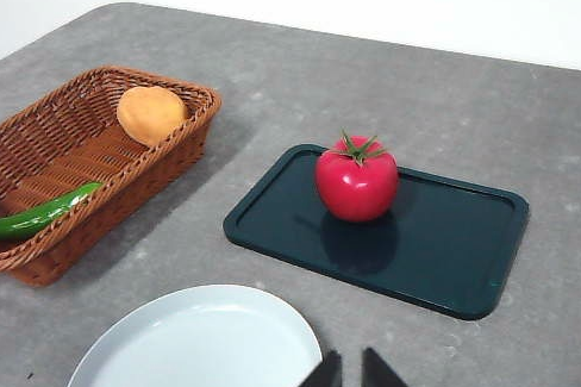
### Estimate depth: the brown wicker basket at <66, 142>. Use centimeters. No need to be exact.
61 cm

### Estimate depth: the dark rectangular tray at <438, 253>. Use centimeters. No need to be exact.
48 cm

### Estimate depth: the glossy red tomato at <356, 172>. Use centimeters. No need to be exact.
47 cm

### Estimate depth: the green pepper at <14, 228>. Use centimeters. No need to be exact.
49 cm

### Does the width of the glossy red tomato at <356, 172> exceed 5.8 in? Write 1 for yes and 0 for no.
0

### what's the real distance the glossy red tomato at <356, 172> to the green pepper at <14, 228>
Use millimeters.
312 mm

